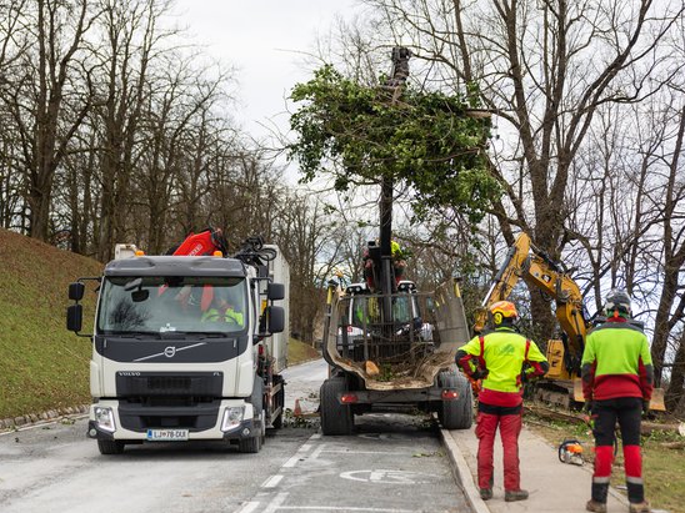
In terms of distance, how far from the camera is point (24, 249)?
36.8m

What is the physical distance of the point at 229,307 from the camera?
12.8 metres

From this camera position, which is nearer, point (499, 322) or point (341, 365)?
point (499, 322)

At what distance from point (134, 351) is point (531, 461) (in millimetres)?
5384

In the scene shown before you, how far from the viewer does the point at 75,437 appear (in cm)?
1551

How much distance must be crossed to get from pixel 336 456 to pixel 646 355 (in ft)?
18.9

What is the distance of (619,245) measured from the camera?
21.6 metres

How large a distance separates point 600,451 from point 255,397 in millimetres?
5803

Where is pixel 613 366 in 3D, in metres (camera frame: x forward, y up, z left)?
(8.30, -1.01, -2.48)

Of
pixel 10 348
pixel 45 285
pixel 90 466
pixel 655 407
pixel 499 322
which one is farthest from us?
pixel 45 285

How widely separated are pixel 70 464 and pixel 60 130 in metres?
28.5

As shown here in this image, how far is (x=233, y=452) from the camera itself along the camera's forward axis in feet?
43.6

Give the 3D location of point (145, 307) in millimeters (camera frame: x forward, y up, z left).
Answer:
(12688, -709, 2724)

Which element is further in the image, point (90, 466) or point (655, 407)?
point (655, 407)

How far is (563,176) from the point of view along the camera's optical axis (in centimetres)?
2266

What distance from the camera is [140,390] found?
1216 cm

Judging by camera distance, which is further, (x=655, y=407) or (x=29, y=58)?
(x=29, y=58)

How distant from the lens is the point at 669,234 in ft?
67.6

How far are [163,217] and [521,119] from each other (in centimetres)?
2268

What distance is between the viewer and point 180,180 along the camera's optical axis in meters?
40.3

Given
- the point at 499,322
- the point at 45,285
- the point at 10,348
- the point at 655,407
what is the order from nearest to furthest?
1. the point at 499,322
2. the point at 655,407
3. the point at 10,348
4. the point at 45,285

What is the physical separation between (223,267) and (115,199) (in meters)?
29.2

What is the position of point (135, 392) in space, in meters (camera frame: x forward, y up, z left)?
(12.16, -1.81, 2.74)
